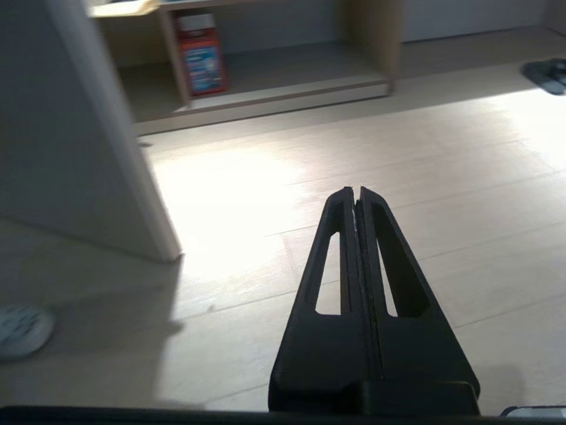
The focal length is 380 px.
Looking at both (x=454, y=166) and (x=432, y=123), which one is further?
(x=432, y=123)

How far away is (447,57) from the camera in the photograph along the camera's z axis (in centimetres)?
181.5

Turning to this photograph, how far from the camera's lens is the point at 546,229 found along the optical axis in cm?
96.5

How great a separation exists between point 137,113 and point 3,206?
1.730 feet

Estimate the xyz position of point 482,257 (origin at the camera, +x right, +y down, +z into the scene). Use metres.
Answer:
(0.507, 0.112, 0.920)

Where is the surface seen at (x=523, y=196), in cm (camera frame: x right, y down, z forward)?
(71.5, -4.9, 106.4)

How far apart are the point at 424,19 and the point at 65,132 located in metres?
1.811

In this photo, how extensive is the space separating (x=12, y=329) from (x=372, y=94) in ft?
4.519

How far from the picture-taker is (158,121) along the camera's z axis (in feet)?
4.713

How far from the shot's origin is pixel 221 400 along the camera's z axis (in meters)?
0.735

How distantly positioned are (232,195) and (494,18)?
72.04 inches

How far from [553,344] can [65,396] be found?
98.7 cm

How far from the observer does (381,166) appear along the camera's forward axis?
1.228m

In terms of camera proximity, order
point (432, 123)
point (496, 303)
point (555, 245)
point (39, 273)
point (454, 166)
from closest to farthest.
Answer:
point (496, 303) → point (555, 245) → point (39, 273) → point (454, 166) → point (432, 123)

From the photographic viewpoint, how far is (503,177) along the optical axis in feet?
3.722

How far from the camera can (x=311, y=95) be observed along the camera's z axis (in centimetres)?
149.5

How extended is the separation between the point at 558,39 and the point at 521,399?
2.030 m

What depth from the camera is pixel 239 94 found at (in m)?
1.497

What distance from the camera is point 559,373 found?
69.3 centimetres

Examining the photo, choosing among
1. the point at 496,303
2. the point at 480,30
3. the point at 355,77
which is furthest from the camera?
the point at 480,30

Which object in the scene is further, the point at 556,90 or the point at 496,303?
the point at 556,90

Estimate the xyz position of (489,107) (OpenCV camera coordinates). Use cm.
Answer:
(82.5, -42.2, 145.2)

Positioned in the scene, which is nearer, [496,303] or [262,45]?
[496,303]
